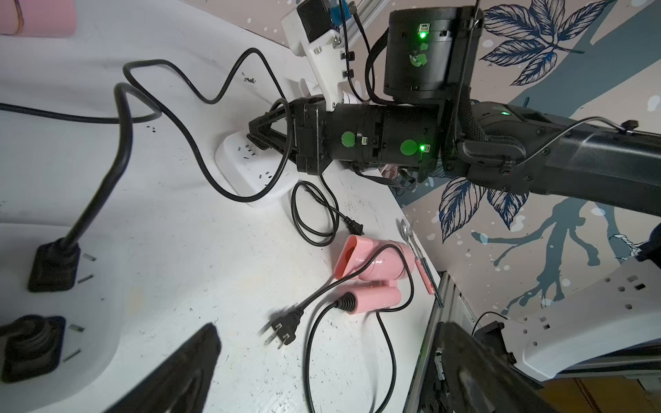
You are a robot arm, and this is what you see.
The black plug @ (354, 227), left or right of the fingertips, and how much? No need to be exact.
=> 2 inches right, approximately.
How distant is the white power strip @ (246, 164) from the gripper fingertips? No need to be exact.
=> I'd put it at 10 inches.
i need the depth for the black plug @ (354, 227)
No need to be exact.
=> I'd estimate 17 inches.
